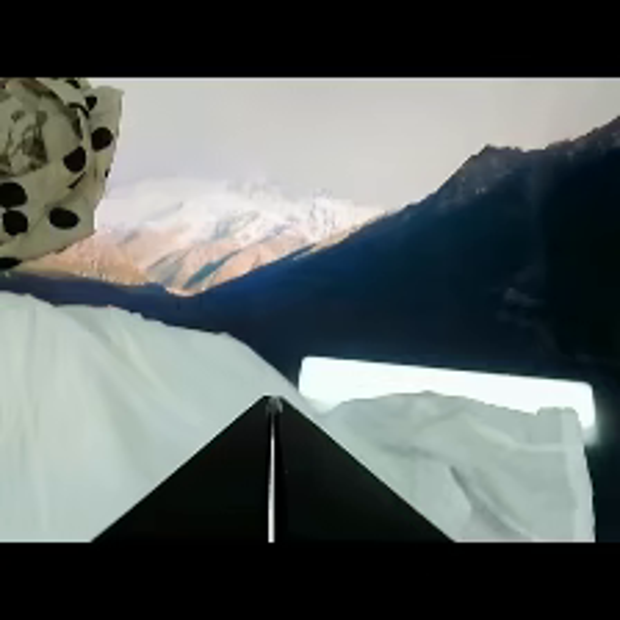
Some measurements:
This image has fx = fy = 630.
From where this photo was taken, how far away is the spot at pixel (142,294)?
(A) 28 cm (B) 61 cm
B

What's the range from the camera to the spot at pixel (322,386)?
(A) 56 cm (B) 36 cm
A

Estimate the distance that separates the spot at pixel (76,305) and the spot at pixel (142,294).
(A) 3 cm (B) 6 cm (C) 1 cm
B

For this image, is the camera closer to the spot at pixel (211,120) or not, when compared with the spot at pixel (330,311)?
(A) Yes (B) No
B

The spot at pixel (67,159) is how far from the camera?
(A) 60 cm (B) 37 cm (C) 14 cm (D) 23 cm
A

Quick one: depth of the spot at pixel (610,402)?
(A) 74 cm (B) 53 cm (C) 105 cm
B

